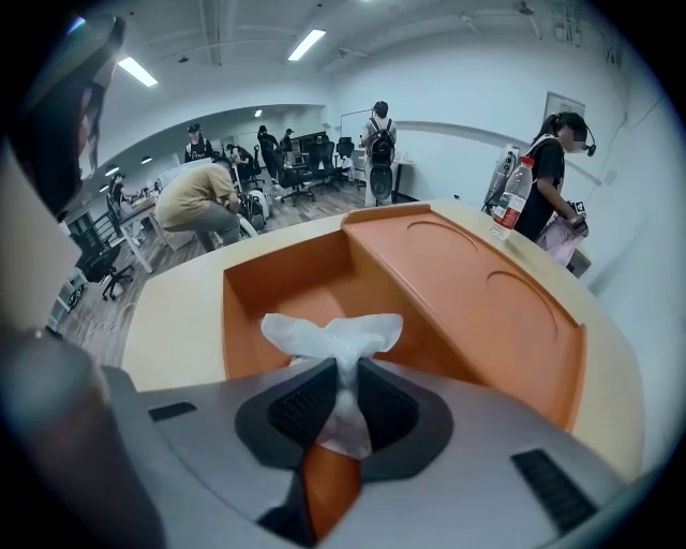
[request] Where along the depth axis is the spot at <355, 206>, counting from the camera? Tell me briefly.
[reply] Somewhere near 2.62 metres.
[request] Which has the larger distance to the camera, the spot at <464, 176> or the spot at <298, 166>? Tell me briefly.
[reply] Probably the spot at <298, 166>.
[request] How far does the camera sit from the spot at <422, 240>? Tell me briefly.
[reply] 0.15 metres, roughly.
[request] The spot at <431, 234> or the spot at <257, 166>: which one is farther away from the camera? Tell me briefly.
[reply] Looks like the spot at <257, 166>.
